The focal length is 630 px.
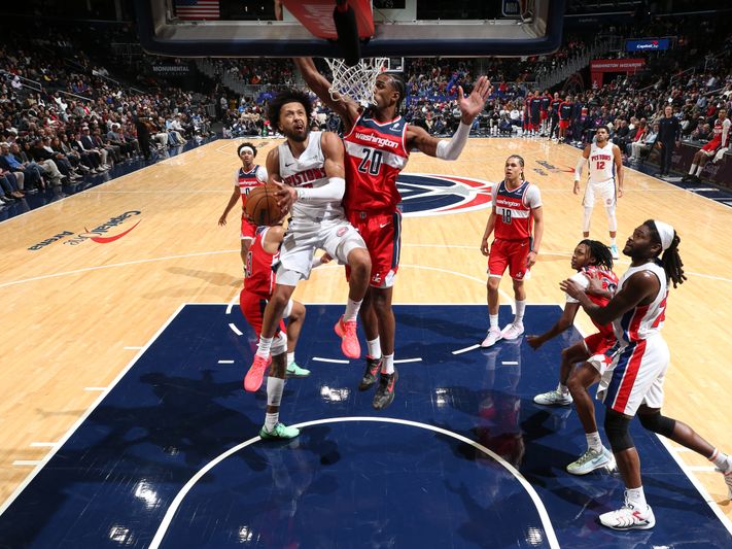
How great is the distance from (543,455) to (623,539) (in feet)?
3.17

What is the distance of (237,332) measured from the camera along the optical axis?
6955 mm

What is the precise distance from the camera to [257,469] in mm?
4525

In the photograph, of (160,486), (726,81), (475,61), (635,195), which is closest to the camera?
(160,486)

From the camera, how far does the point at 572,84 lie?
36325mm

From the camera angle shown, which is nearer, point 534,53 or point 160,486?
point 534,53

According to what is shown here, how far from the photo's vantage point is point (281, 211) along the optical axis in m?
4.12

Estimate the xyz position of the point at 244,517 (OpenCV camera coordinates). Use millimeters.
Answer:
(-780, 1558, 4017)

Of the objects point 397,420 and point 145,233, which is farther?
point 145,233

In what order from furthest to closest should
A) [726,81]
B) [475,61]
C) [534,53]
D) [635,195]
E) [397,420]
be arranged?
[475,61]
[726,81]
[635,195]
[397,420]
[534,53]

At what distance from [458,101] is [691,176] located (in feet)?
49.9

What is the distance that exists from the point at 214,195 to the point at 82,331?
8.43 meters

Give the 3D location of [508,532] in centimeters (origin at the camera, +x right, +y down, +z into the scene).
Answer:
(88, 159, 390)

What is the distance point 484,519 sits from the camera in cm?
401

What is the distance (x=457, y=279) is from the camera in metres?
8.91

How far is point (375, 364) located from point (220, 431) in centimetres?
136

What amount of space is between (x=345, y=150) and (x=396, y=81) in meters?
0.60

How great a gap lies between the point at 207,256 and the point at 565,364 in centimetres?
657

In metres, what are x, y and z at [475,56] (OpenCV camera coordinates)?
(0.63, -1.27, 3.66)

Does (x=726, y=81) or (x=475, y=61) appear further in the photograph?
(x=475, y=61)

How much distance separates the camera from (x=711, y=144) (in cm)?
1615

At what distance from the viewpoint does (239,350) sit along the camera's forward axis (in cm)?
647

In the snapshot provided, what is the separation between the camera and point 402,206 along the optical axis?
13486 mm
